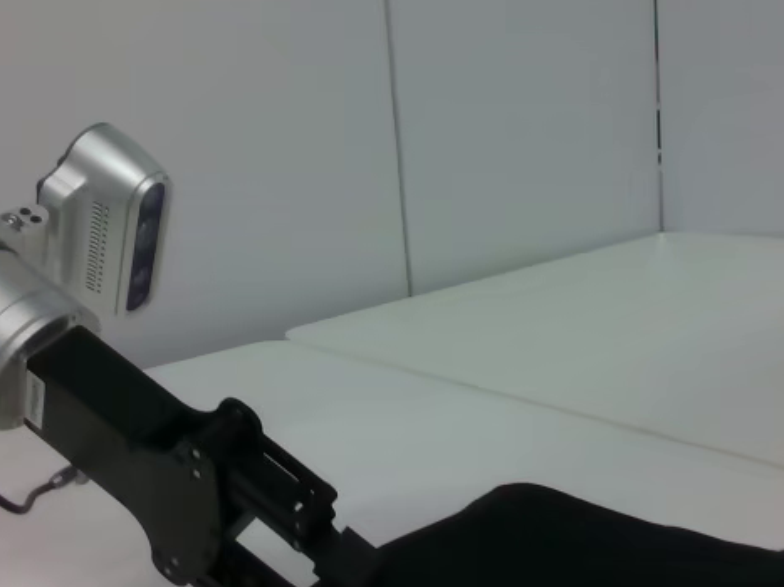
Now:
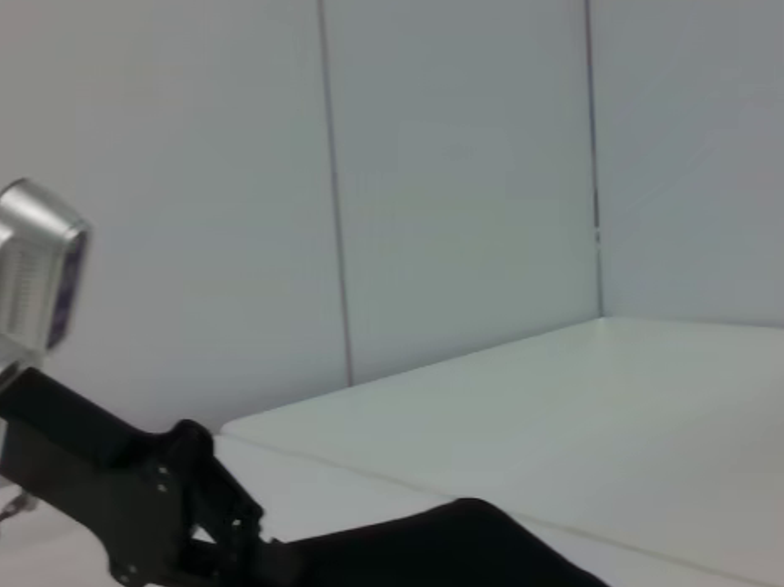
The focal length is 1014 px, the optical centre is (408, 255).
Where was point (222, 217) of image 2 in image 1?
[284, 127]
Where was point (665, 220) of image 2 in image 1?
[729, 133]
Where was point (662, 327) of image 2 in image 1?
[723, 242]
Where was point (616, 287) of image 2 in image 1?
[677, 202]
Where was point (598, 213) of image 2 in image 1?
[659, 127]
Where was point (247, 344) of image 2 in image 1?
[309, 254]
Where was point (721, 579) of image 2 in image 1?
out of view
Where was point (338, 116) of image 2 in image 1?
[398, 26]
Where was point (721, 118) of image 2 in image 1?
out of view
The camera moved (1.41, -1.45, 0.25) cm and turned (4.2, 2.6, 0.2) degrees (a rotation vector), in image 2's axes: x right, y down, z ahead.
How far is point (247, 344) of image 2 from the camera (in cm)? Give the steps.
Same point in image 1: (309, 254)
Lens distortion: small
With the camera's turn undone = (309, 254) rotated by (-4.2, -2.6, -0.2) degrees = (262, 329)
Shift in x = 262 − 247 = 15 px
Pixels from centre = 262 − 408 = -146 px
Depth = (focal length × move right − pixels from centre × move ahead) / shift = (1014 × 1.41 − (-146) × 0.25) / 15 = (1429.74 − (-36.5)) / 15 = 1466.24 / 15 = 97.7 cm
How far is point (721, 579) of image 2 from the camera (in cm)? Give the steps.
Same point in image 1: out of view, so can't triangulate
Estimated depth ≈ 51.9 cm
